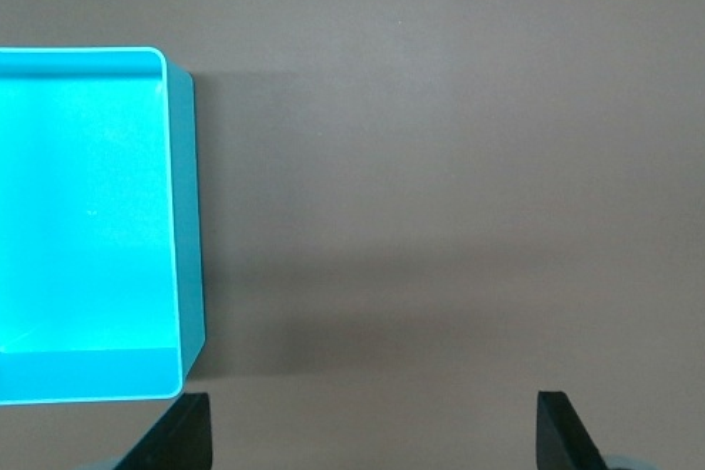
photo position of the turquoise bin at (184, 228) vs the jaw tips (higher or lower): higher
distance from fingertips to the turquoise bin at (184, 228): 42.7 cm
